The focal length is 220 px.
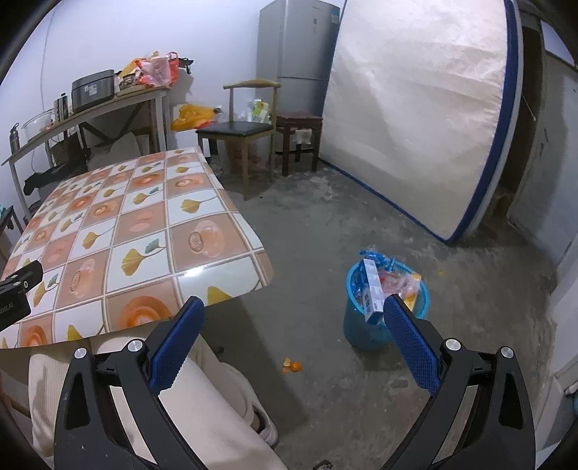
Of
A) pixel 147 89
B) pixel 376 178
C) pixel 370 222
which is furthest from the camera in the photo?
pixel 376 178

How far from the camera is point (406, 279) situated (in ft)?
1.834

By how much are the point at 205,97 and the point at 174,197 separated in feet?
6.764

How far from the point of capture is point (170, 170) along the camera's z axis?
0.490 m

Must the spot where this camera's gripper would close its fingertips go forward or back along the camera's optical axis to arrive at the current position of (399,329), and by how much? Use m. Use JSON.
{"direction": "back", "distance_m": 0.037}

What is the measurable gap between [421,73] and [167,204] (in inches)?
60.63

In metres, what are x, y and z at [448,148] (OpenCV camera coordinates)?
(0.907, -0.526, 1.002)

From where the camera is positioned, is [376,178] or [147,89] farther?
[376,178]

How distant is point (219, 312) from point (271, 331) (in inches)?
7.26

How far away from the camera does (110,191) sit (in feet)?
1.305

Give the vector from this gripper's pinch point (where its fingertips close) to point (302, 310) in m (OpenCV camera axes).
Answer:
(0.025, 0.212, 0.597)

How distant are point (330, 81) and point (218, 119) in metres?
1.105

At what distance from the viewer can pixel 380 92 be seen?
4.078ft

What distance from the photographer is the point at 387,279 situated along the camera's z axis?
0.579 metres

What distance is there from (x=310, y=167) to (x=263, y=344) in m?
1.500

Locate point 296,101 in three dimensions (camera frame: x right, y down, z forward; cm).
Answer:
(1.0, -125.4, 176.3)

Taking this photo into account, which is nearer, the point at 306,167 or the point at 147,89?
the point at 147,89

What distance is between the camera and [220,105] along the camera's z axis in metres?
1.916

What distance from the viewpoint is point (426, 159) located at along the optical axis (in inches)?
45.17

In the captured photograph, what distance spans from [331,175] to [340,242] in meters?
0.847

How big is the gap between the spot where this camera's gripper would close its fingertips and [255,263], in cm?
15.4

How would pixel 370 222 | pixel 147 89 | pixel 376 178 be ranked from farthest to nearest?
pixel 376 178 → pixel 370 222 → pixel 147 89

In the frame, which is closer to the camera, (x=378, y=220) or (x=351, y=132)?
(x=378, y=220)

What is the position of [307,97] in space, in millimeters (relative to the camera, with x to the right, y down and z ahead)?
(119, -1315, 1784)

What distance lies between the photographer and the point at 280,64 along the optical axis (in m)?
1.477

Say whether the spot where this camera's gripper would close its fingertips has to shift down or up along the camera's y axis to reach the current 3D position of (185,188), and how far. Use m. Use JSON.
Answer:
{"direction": "up", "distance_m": 0.137}

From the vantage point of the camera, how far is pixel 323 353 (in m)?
0.604
